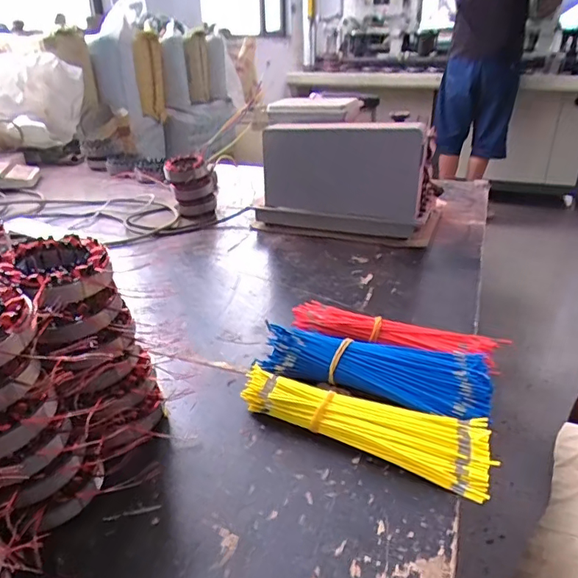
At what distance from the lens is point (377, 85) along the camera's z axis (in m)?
2.605

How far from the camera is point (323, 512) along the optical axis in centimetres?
40.5

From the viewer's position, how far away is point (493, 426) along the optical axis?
4.070 feet

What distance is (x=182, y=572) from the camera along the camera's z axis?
366mm

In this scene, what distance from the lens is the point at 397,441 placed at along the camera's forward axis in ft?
1.456

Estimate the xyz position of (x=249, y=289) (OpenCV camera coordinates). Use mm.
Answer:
(-60, 1, 759)

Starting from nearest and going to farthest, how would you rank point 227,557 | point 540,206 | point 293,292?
point 227,557
point 293,292
point 540,206

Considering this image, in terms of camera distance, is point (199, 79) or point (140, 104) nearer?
point (140, 104)

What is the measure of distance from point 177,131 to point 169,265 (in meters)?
1.663

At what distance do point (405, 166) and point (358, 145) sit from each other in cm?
10.0

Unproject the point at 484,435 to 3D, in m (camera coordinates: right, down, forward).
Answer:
(0.172, 0.130, 0.438)

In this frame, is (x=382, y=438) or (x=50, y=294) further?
(x=382, y=438)

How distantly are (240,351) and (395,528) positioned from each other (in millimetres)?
283

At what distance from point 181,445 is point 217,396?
7.4 centimetres

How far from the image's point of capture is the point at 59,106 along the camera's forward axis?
5.437 ft

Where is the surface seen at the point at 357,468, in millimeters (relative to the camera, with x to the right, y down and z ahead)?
(61, 160, 442)

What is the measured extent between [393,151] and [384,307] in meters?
0.339

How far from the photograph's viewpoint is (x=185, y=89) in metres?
2.420

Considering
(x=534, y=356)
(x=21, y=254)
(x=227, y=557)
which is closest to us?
(x=227, y=557)

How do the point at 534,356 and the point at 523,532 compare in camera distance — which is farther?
the point at 534,356

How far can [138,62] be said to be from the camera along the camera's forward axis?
2.016 m

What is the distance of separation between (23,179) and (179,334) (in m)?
0.904

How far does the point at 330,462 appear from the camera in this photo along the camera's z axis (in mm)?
450
